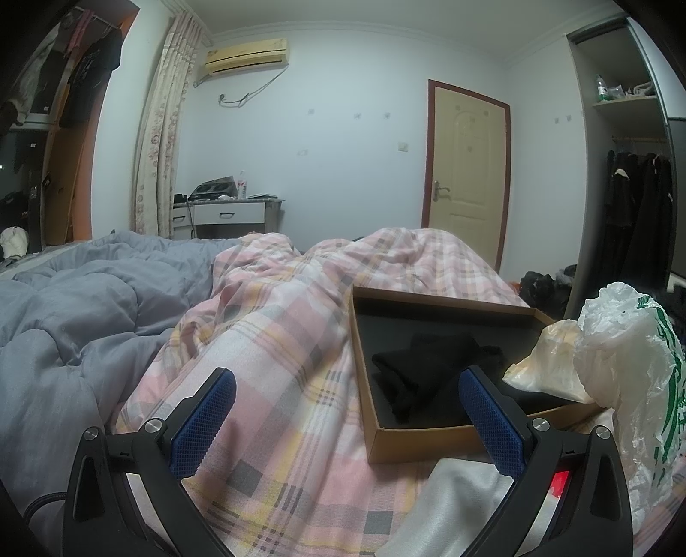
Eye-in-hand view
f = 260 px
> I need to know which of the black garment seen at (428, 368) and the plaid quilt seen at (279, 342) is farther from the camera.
black garment
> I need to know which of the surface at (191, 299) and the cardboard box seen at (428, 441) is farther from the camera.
surface at (191, 299)
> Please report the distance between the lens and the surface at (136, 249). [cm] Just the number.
65.7
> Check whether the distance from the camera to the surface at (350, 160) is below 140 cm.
no
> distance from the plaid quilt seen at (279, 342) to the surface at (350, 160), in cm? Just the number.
223.2
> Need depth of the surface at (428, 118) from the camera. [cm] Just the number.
194.0
